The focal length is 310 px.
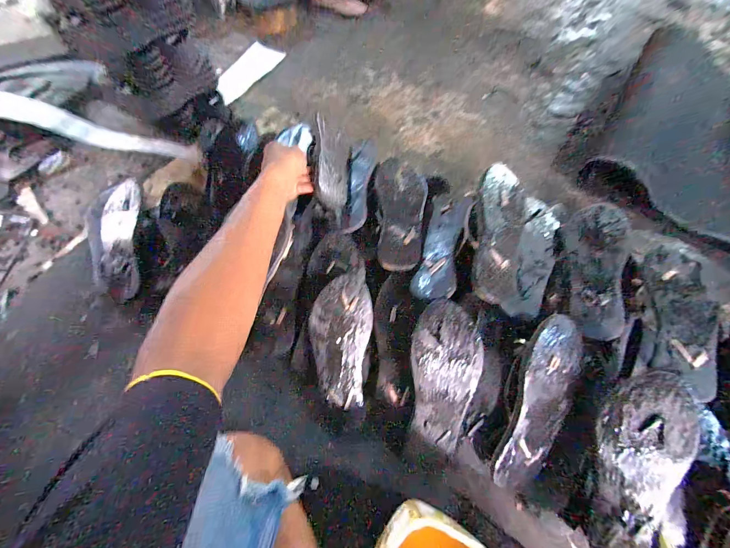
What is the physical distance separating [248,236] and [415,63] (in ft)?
3.061

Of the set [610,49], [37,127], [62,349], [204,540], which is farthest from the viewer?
[610,49]

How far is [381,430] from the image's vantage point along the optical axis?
469mm

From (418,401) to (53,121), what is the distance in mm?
1089

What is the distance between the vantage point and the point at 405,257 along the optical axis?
518 mm

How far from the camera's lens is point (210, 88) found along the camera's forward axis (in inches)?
31.83

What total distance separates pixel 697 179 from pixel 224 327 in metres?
0.964

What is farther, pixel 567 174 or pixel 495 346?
pixel 567 174

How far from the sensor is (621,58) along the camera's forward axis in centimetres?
102.1

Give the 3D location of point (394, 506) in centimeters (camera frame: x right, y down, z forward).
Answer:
(4.1, 32.2, 42.6)

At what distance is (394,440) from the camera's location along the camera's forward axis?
18.23 inches

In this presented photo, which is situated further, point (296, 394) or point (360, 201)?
point (360, 201)

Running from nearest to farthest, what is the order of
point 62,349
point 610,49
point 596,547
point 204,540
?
point 204,540 → point 596,547 → point 62,349 → point 610,49

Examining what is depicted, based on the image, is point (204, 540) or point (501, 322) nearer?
point (204, 540)

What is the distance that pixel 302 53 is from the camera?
3.344 ft

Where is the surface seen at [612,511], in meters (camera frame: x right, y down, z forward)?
(0.309, 0.297, 0.384)

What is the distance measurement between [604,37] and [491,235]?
1175mm

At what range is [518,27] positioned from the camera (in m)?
1.109

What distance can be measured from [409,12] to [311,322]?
3.868 ft

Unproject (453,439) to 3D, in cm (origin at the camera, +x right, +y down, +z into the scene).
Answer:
(12.7, 23.7, 44.0)

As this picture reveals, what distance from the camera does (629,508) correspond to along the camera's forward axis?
375mm

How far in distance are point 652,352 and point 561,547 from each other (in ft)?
0.958

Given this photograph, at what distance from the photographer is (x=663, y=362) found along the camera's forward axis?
1.334 feet
